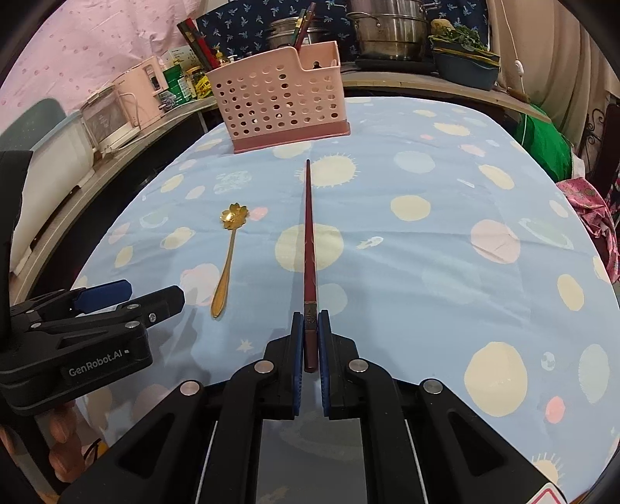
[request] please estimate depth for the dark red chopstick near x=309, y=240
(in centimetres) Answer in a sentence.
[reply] The dark red chopstick near x=309, y=240 sits about 16.9 cm away.
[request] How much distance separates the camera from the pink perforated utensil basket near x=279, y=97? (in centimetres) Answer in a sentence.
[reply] Its depth is about 26.6 cm.
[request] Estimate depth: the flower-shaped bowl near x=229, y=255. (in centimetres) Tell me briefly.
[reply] Looks like 19.4 cm.
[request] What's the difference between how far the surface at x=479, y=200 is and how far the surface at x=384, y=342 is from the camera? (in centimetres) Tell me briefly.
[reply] Around 5.3 cm deeper.
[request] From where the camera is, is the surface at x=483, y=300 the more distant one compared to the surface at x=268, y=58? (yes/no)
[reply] no
